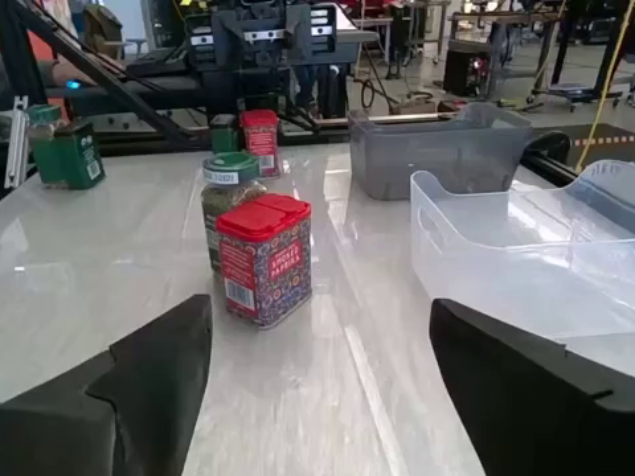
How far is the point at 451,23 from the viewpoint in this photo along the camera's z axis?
368.2 centimetres

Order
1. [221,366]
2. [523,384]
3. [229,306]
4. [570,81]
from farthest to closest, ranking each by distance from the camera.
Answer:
1. [570,81]
2. [229,306]
3. [221,366]
4. [523,384]

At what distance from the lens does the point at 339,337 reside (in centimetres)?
29.6

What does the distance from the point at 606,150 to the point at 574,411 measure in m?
2.966

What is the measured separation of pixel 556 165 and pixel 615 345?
0.364m

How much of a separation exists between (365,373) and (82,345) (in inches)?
7.60

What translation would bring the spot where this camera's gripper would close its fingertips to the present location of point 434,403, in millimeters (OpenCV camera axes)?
(64, 74, 137)

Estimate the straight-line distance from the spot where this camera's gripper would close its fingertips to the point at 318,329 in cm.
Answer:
19.9

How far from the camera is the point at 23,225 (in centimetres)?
45.7

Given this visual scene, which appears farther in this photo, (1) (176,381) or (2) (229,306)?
(2) (229,306)

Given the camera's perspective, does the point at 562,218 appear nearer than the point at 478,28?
Yes

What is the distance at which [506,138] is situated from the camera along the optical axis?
0.500 metres

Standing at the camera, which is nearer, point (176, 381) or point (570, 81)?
point (176, 381)

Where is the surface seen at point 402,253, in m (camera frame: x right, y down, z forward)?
(0.077, 0.014, 0.401)

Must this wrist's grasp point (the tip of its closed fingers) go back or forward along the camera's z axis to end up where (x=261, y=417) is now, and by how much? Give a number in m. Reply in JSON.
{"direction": "forward", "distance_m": 0.125}

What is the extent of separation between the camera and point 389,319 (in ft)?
1.034

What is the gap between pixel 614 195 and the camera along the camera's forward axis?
1.438 ft

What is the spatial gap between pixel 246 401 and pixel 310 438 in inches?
1.73

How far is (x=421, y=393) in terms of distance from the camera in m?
0.253

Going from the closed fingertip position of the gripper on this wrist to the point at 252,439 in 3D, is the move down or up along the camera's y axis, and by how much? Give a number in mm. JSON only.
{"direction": "down", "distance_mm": 87}

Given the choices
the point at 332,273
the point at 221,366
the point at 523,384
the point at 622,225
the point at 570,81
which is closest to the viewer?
the point at 523,384

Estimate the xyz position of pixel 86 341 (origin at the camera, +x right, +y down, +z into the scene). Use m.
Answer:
(-0.163, 0.073, 0.288)

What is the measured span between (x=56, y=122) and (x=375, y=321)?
1.661 feet

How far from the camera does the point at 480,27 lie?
3.708m

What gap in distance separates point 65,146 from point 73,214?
4.47 inches

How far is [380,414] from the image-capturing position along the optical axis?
0.239 meters

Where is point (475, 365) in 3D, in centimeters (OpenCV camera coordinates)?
(3.1, 2.6, 8.9)
